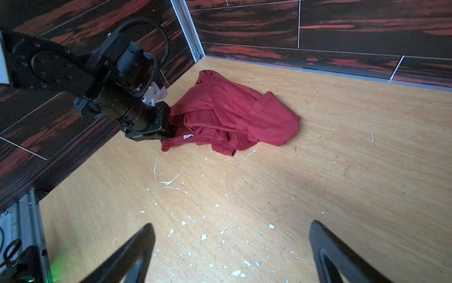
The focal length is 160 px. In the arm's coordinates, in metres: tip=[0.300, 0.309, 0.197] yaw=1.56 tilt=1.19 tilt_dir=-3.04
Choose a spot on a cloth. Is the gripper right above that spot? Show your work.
Cloth: at (229, 117)
Where the gripper would land: (261, 260)
Error right in the picture ≈ -0.036 m
Error up in the picture ≈ 0.266 m
Picture right, in the arm's axes = (cos(yaw), sin(yaw)) = (cos(1.56), sin(1.56)) = (0.011, 1.000)
Picture up, in the arm's axes = (-sin(yaw), cos(yaw)) = (-1.000, 0.011)
Move = error right * picture right + error up * picture up = -0.036 * (0.011, 1.000) + 0.266 * (-1.000, 0.011) = (-0.266, -0.033) m
Target = tip + move = (0.300, 0.309) + (-0.266, -0.033) = (0.034, 0.276) m
Distance to move = sqrt((-0.266)^2 + (-0.033)^2) = 0.268 m
Lined up (within 0.02 m)? 0.268 >= 0.02, so no
